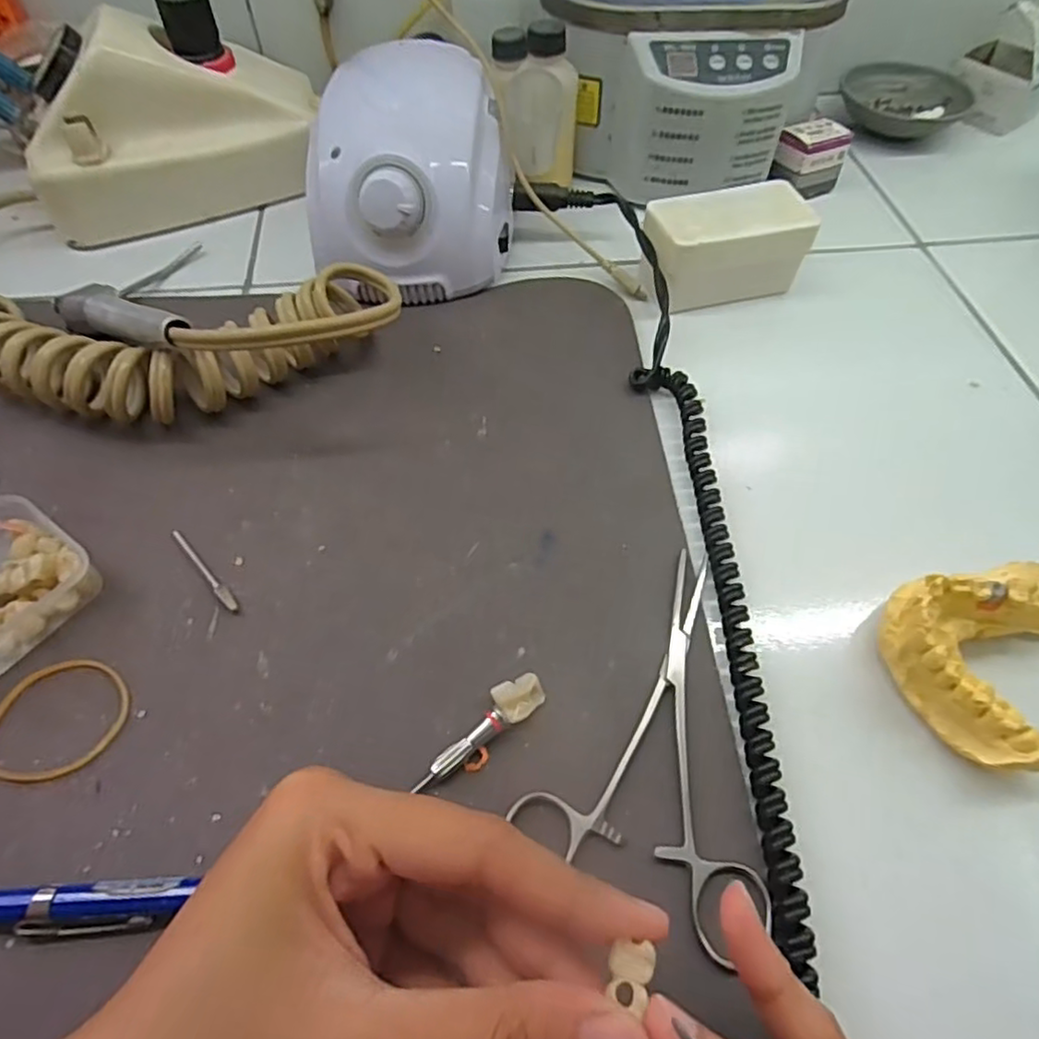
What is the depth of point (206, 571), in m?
0.25
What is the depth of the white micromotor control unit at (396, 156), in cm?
34.1
